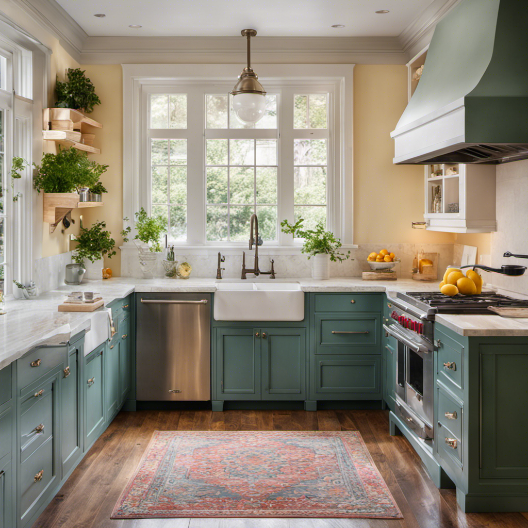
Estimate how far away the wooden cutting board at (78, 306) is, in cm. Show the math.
Opposite edges: (58, 308), (103, 304)
Real size ~ 25.5 cm
Size in pixels = sqrt((103 - 58)**2 + (308 - 304)**2) = 45 px
Focal length ~ 550 px
Depth = focal length * real size / size in pixels = 550 * 25.5 / 45 = 311.7 cm
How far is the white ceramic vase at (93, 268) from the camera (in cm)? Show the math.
Opposite edges: (101, 257), (101, 279)
Real size ~ 17.2 cm
Size in pixels = 279 - 257 = 22 px
Depth = focal length * real size / size in pixels = 550 * 17.2 / 22 = 430.0 cm
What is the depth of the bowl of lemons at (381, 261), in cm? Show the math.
Opposite edges: (367, 260), (399, 260)
Real size ~ 26.2 cm
Size in pixels = 399 - 367 = 32 px
Depth = focal length * real size / size in pixels = 550 * 26.2 / 32 = 450.3 cm
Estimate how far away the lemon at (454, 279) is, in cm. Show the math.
Opposite edges: (443, 275), (463, 275)
Real size ~ 12.3 cm
Size in pixels = 463 - 443 = 20 px
Depth = focal length * real size / size in pixels = 550 * 12.3 / 20 = 338.2 cm
